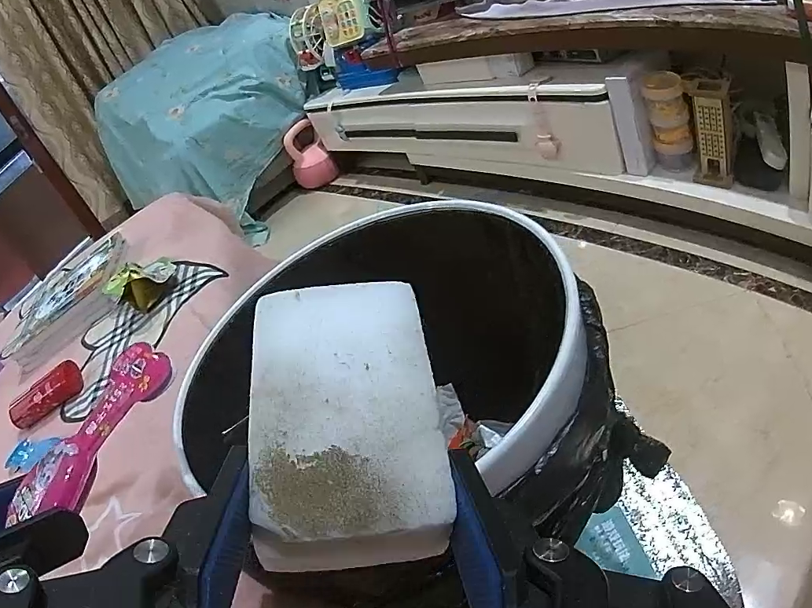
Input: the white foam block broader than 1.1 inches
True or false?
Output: True
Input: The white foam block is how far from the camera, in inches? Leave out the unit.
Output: 4.4
